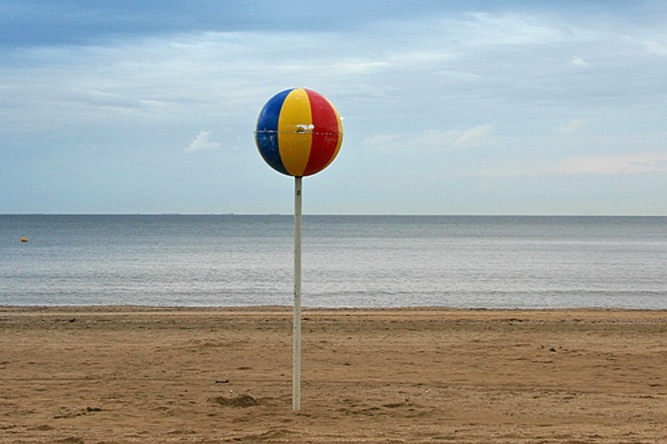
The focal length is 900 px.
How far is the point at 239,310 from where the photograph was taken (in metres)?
19.9

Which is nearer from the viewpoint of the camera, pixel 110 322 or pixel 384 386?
pixel 384 386

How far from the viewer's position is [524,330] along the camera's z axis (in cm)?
1492

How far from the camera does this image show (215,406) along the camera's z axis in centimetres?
826

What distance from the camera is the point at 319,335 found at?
45.9ft

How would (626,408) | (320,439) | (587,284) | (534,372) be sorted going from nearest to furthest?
(320,439) < (626,408) < (534,372) < (587,284)

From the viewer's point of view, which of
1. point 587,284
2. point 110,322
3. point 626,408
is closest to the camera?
point 626,408

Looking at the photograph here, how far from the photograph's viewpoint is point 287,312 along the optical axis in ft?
61.1

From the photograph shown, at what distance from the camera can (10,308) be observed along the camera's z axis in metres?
20.6

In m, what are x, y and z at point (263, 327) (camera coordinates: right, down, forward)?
(-1.18, 1.78, 15.15)

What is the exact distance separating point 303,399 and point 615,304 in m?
18.4

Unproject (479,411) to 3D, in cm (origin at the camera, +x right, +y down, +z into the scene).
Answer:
(130, 169, 809)

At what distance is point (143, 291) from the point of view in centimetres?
2920

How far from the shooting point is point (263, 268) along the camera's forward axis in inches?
1643

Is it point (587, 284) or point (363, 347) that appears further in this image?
point (587, 284)

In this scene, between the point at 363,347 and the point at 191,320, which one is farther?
the point at 191,320

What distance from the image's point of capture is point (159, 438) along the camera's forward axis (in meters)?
6.98

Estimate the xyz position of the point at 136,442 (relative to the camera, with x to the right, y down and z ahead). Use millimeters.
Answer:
(-1511, 1690, 6855)

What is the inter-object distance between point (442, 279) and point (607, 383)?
2504cm

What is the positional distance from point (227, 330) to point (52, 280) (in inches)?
828

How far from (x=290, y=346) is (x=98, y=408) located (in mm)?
4724

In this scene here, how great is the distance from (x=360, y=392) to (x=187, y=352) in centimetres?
360

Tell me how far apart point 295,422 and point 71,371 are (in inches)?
151
